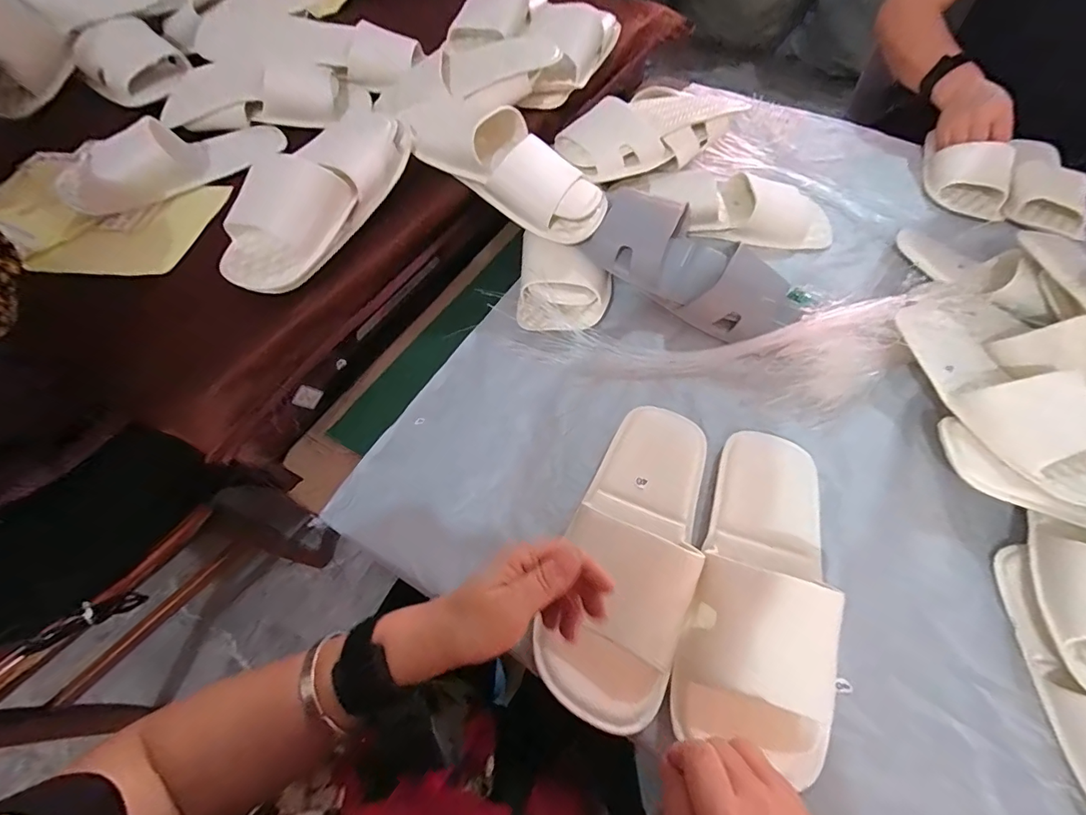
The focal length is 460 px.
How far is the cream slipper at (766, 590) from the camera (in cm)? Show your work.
Opposite edges: (798, 444), (739, 738)
Actual size parallel to the image plane: about 24.4 cm
Size in pixels = sqrt((798 - 739)^2 + (738 - 444)^2) = 300 px
Distance = focal length * actual size / size in pixels = 460 * 24.4 / 300 = 37.4 cm
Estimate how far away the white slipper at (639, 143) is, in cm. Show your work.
Opposite edges: (554, 149), (748, 105)
Actual size parallel to the image plane: about 26.3 cm
Size in pixels = sqrt((748 - 554)^2 + (149 - 105)^2) = 199 px
Distance = focal length * actual size / size in pixels = 460 * 26.3 / 199 = 60.8 cm
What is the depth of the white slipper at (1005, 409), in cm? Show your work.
Opposite edges: (897, 323), (1085, 448)
Actual size parallel to the image plane: about 21.7 cm
Size in pixels = sqrt((1085 - 897)^2 + (448 - 323)^2) = 226 px
Distance = focal length * actual size / size in pixels = 460 * 21.7 / 226 = 44.2 cm
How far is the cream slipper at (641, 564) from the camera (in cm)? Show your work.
Opposite edges: (672, 411), (580, 719)
Actual size parallel to the image plane: about 27.4 cm
Size in pixels = sqrt((672 - 580)^2 + (719 - 411)^2) = 321 px
Distance = focal length * actual size / size in pixels = 460 * 27.4 / 321 = 39.3 cm
